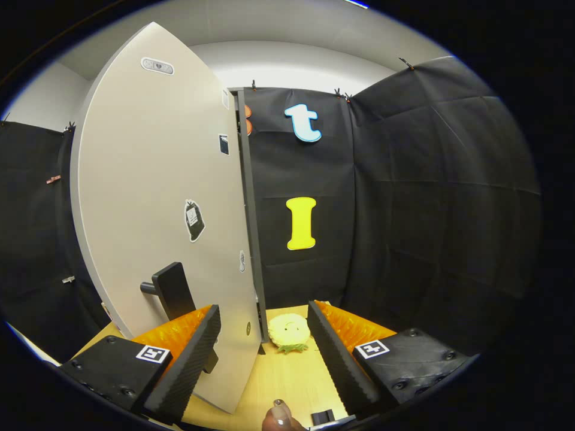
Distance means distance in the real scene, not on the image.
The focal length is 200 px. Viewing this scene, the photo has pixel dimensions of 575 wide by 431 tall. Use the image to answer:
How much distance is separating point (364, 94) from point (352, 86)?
0.217 metres

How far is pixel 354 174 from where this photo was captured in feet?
3.754

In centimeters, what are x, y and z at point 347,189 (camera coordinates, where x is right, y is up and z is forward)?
(36.6, 18.0, 114.1)

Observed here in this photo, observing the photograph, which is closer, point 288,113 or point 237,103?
point 237,103

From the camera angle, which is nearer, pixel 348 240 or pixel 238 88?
pixel 238 88

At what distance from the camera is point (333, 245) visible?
3.811 feet

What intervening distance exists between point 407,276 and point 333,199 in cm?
64.5

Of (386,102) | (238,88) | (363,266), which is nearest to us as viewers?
(238,88)

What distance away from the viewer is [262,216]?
101.8 centimetres

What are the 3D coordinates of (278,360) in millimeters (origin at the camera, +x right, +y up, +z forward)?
(-9, -556, 488)

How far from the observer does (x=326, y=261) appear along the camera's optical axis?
3.826 feet

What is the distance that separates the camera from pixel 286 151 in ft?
3.311

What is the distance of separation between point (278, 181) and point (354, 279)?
2.800 feet

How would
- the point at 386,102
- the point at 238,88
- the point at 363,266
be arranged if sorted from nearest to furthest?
1. the point at 238,88
2. the point at 386,102
3. the point at 363,266

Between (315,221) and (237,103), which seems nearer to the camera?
(237,103)

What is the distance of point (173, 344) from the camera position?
0.072 metres

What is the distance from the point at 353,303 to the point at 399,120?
1290mm

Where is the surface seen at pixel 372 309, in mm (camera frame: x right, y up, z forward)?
(547, -649, 1001)

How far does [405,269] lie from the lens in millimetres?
828

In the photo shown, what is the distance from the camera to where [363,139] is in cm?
104.2

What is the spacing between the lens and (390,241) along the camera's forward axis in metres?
0.934

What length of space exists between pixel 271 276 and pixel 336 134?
1.052 meters

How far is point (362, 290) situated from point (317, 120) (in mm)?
1226
